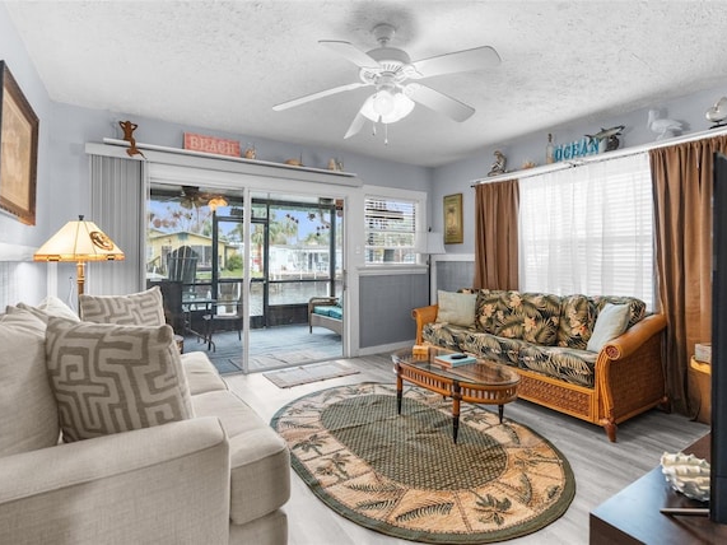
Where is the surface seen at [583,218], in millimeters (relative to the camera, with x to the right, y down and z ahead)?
(2066, -507, 3741)

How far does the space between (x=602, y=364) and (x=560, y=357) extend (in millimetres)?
320

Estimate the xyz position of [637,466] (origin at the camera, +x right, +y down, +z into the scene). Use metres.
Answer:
(1.55, 1.10, 2.25)

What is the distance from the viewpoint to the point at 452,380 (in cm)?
250

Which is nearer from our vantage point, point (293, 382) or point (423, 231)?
point (293, 382)

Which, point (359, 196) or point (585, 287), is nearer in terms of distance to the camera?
point (585, 287)

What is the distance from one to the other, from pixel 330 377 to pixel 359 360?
0.76 metres

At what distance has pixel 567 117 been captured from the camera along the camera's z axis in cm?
360

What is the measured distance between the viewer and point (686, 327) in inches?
117

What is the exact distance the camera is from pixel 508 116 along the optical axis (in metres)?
3.59

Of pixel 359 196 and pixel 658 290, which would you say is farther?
pixel 359 196

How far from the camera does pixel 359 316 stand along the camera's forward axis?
4980 millimetres

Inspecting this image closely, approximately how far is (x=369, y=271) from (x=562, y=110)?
2.68 m

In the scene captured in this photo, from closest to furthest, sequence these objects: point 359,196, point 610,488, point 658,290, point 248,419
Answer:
point 248,419 < point 610,488 < point 658,290 < point 359,196

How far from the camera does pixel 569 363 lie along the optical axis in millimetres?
2869

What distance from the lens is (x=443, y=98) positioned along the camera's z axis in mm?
2404

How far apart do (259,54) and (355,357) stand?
3396 millimetres

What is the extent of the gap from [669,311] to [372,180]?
334 cm

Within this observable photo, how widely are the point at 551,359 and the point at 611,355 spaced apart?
0.45 m

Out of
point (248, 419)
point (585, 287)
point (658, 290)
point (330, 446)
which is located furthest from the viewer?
point (585, 287)

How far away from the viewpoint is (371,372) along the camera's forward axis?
4226mm

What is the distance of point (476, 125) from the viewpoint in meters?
3.84

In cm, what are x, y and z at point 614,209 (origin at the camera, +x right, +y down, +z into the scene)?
(220, -55, 349)
